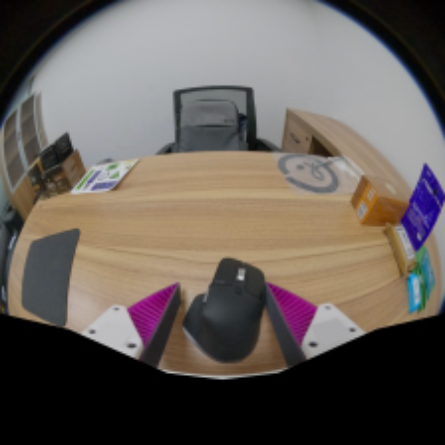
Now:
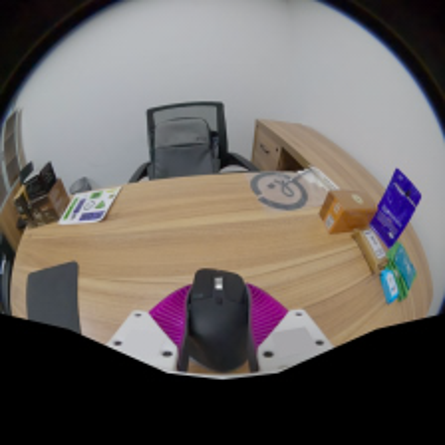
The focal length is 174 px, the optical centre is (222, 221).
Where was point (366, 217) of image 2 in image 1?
[397, 213]
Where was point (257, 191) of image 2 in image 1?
[284, 171]
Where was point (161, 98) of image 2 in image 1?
[190, 83]
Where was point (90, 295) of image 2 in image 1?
[84, 263]
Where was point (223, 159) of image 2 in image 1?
[251, 144]
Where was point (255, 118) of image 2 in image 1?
[285, 107]
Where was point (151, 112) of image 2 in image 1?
[178, 93]
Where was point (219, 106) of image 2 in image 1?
[249, 91]
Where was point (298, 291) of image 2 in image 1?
[324, 285]
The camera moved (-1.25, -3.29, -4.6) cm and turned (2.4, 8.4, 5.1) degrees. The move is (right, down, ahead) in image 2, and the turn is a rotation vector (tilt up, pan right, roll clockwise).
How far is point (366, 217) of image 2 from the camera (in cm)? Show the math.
Same point in image 1: (397, 213)
Lens distortion: too large to triangulate
Estimated depth ~ 32.0 cm
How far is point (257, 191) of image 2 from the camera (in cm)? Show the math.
Same point in image 1: (284, 171)
Lens distortion: too large to triangulate
Estimated depth ~ 43.4 cm
